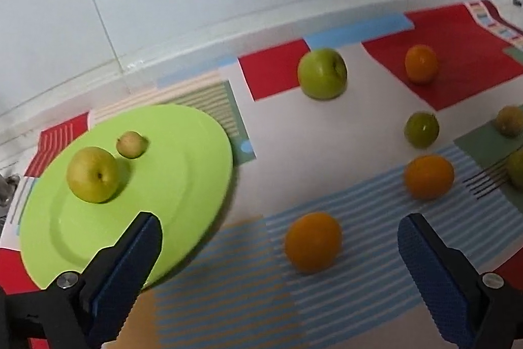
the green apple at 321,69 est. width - 48 millimetres
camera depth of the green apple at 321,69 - 286 millimetres
